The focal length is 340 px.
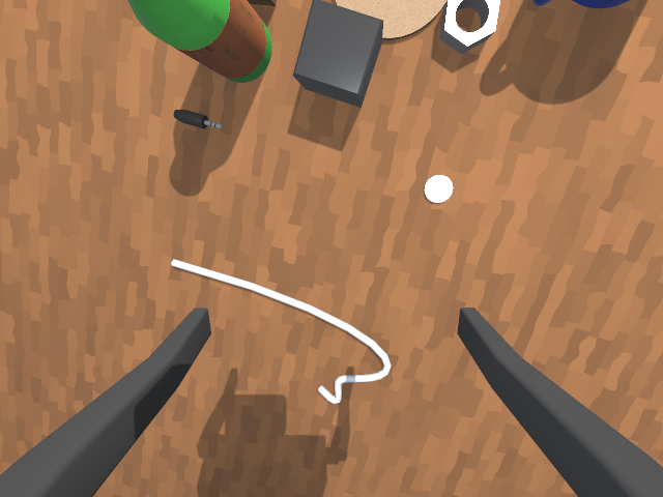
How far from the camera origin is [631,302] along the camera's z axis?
0.264 meters

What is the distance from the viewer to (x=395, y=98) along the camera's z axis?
249mm

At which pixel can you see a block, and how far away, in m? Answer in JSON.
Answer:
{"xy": [338, 52], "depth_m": 0.206}

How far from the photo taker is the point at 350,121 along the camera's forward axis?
0.842ft

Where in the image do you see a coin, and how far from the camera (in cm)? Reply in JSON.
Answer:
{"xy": [438, 188], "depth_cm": 25.9}

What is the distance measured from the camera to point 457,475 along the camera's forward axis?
1.056ft

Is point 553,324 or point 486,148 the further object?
point 553,324

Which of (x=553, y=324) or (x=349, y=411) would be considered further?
(x=349, y=411)

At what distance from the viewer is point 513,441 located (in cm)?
30.6

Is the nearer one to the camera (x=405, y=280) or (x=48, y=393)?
(x=405, y=280)

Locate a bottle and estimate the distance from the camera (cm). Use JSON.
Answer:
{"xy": [211, 33], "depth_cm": 17.6}

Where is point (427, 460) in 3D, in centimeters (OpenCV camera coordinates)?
(9.1, 20.2, 32.2)

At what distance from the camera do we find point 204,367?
326 millimetres

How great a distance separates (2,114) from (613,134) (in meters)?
0.484

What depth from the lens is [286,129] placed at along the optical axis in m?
0.264

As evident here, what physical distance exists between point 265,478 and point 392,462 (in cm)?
13.3

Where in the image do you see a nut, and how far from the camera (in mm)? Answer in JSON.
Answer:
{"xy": [461, 37], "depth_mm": 220}

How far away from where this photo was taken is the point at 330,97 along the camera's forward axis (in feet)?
0.827

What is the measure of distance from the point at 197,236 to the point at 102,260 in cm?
9.9

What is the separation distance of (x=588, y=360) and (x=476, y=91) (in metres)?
0.236

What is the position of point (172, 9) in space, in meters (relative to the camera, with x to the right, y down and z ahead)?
(-0.073, -0.110, 0.155)

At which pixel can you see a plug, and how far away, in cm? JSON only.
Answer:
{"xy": [195, 119], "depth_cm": 26.0}
